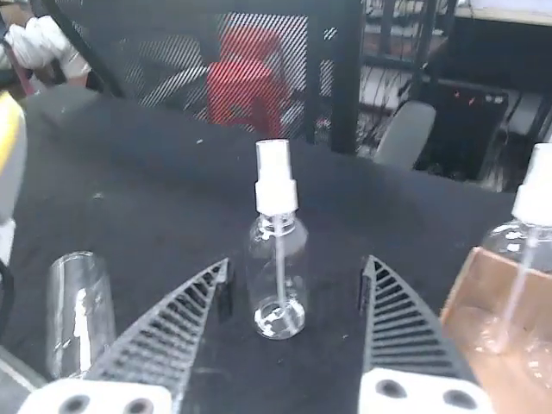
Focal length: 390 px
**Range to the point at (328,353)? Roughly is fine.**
0.27 m, roughly.

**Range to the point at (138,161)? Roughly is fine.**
0.46 m, roughly.

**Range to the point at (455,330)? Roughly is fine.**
0.28 m, roughly.

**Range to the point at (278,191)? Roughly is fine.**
0.24 m, roughly.

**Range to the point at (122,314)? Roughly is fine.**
0.30 m, roughly.

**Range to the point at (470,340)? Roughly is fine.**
0.28 m, roughly.

